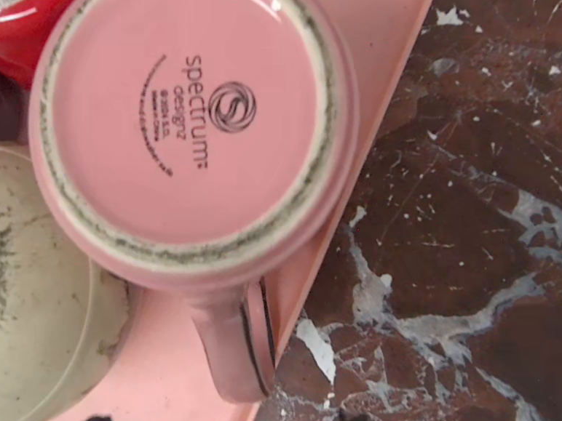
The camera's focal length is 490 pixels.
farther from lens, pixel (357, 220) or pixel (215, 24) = Pixel (357, 220)
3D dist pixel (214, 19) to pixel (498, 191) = 0.166 metres
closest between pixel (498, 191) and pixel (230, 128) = Pixel (230, 128)
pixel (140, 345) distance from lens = 0.227 metres
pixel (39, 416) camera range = 0.160 metres
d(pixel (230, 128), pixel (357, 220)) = 0.126 metres
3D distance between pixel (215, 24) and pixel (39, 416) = 0.131 metres
